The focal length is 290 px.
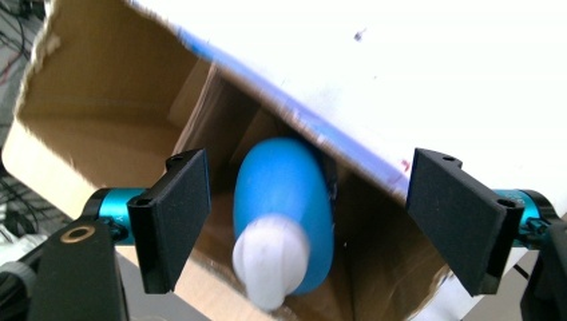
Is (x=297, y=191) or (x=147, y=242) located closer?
(x=147, y=242)

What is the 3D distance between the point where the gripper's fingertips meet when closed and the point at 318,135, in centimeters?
3.5

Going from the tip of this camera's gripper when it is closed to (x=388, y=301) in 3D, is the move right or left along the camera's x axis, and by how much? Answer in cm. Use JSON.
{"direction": "right", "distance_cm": 5.6}

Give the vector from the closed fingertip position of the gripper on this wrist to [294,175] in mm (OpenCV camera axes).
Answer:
(-4, 1, 34)

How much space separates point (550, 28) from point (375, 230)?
0.23 m

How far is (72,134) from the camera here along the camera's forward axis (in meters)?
0.19

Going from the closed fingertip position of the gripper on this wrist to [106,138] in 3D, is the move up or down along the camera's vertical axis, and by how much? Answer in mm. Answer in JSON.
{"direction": "up", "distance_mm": 22}

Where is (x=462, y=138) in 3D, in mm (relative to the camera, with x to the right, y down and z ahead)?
(174, -21, 278)

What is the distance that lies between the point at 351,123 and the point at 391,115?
1.56 inches

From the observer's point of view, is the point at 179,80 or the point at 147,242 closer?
the point at 147,242

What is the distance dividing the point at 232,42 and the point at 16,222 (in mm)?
1453

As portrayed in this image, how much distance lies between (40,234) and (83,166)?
141.2 centimetres

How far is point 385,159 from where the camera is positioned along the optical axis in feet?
0.96

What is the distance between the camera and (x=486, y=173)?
0.28m

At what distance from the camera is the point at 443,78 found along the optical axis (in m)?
0.27

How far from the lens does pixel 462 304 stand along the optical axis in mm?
301

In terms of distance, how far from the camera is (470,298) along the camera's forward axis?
29.9cm

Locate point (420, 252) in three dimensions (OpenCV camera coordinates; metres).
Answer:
(0.088, 0.059, 0.183)

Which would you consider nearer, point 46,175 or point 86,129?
point 86,129

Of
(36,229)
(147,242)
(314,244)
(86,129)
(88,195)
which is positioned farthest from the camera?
(36,229)

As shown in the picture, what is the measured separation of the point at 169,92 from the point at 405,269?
0.27 m

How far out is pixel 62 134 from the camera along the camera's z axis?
180mm

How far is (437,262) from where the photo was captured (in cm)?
16.0

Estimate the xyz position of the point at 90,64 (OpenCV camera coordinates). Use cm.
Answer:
(-12.9, -6.4, 19.4)

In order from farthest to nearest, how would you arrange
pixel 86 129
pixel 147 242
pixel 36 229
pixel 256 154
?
pixel 36 229
pixel 86 129
pixel 256 154
pixel 147 242

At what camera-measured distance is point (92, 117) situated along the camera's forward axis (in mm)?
222

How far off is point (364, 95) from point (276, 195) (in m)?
0.19
